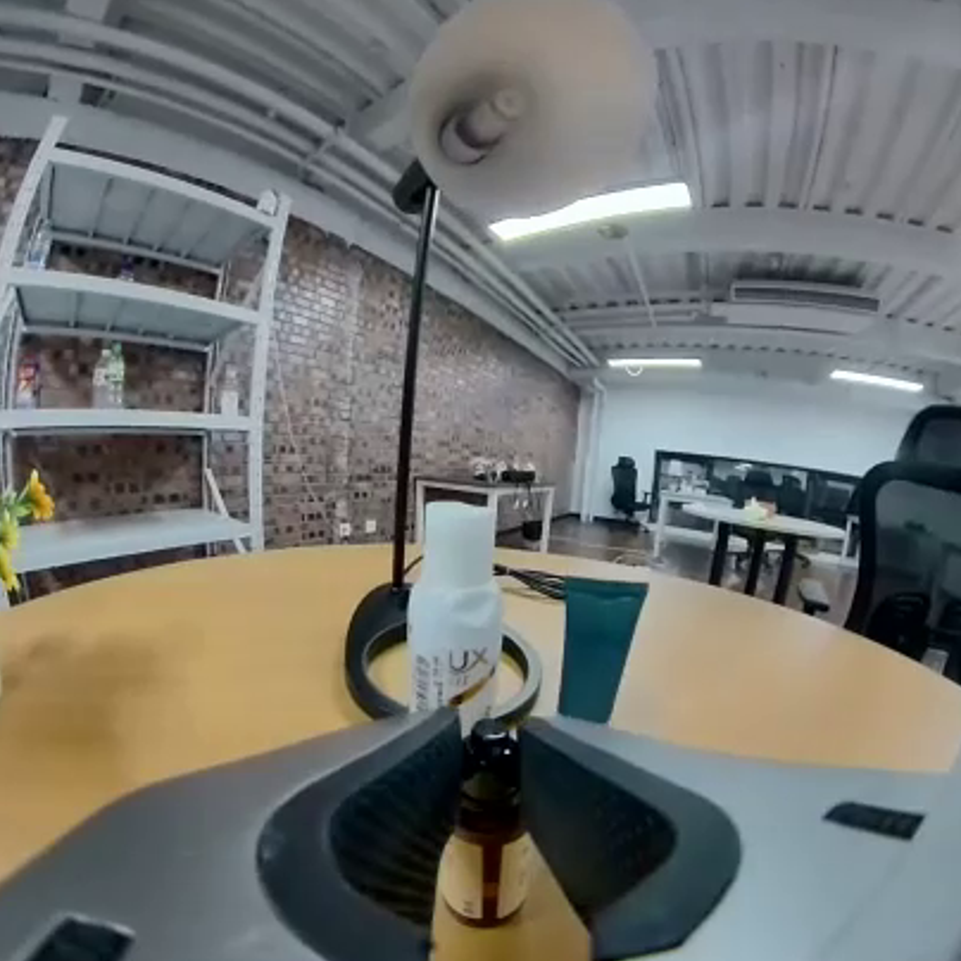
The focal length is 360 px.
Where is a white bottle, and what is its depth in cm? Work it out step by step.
Pixel: (455, 598)
Edges: (407, 618), (500, 618)
Size in the image = 500 - 407 = 93 px
Real size ≈ 3.6 cm
Depth = focal length × real size / size in the image = 360 × 3.6 / 93 = 13.9 cm
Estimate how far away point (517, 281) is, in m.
2.824
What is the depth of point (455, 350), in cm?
311.7
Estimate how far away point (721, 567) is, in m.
2.006
